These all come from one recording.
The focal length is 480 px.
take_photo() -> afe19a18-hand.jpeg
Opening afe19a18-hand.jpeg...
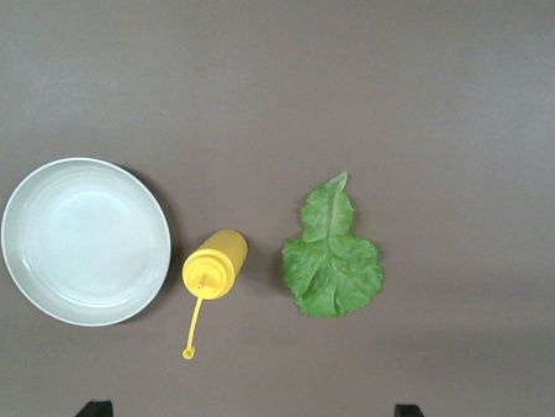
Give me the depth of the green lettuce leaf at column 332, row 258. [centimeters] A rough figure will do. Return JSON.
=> {"answer_cm": 55}
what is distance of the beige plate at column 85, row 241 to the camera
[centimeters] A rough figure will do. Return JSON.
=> {"answer_cm": 58}
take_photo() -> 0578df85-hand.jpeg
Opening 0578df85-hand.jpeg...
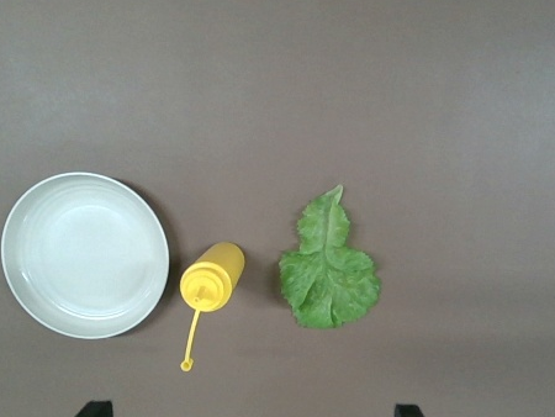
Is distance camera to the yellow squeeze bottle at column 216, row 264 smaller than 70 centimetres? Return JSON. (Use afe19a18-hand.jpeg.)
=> {"answer": true}
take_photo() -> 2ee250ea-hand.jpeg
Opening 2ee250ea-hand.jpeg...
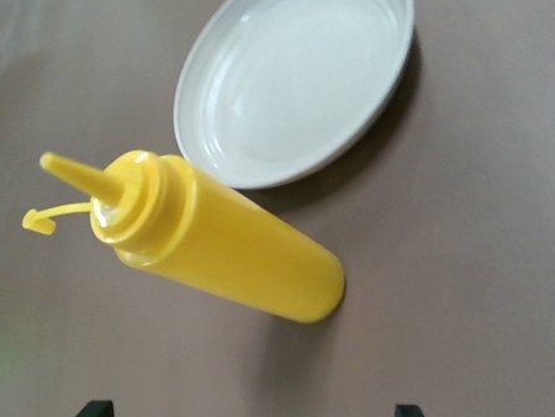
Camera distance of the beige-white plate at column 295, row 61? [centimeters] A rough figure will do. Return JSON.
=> {"answer_cm": 37}
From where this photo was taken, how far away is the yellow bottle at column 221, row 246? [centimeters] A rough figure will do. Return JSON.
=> {"answer_cm": 20}
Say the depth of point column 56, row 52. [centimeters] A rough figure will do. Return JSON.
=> {"answer_cm": 62}
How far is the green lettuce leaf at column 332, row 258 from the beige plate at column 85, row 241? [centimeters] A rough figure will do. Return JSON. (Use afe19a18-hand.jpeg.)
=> {"answer_cm": 30}
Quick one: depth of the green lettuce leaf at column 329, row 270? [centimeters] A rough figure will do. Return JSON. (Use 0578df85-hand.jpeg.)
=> {"answer_cm": 56}
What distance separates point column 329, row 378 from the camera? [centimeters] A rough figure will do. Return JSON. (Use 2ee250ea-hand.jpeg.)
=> {"answer_cm": 27}
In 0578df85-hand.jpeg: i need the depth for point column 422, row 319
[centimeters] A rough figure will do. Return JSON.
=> {"answer_cm": 57}
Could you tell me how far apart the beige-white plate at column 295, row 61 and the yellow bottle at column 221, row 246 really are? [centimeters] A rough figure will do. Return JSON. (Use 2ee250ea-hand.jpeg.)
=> {"answer_cm": 22}
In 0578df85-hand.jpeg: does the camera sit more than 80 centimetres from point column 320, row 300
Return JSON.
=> {"answer": false}
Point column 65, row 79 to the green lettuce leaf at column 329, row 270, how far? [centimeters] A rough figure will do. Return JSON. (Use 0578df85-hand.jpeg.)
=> {"answer_cm": 38}
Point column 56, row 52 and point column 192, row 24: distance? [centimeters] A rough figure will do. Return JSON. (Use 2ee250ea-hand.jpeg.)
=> {"answer_cm": 25}
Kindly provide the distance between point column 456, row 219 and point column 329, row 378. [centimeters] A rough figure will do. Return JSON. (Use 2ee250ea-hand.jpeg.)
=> {"answer_cm": 12}
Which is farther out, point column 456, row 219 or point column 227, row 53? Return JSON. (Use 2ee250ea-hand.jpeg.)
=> {"answer": "point column 227, row 53"}
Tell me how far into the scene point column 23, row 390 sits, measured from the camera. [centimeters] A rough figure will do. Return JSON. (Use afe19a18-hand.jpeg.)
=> {"answer_cm": 61}
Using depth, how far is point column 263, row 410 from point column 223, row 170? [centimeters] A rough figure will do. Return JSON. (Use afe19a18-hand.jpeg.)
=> {"answer_cm": 30}
